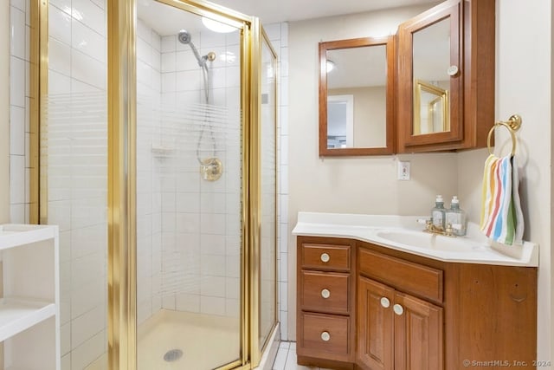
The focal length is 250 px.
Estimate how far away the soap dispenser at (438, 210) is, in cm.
148.5
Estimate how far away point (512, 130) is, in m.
1.06
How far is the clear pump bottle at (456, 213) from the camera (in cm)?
142.2
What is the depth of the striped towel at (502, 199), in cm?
102.2
